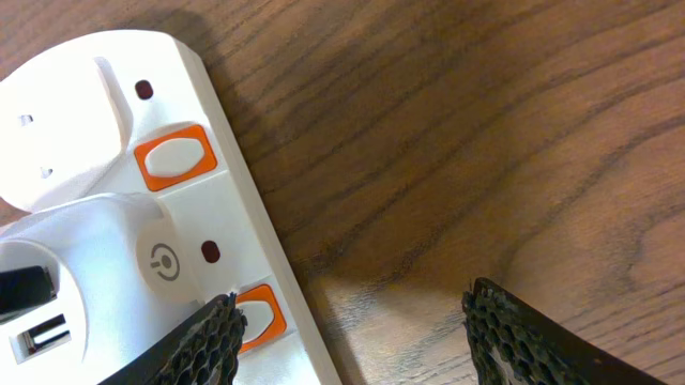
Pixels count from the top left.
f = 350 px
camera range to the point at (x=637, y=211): 0.110 meters
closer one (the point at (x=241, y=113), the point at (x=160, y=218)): The point at (x=160, y=218)
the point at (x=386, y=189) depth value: 0.122 meters
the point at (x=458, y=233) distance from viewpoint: 0.118 meters
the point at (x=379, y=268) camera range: 0.122 meters
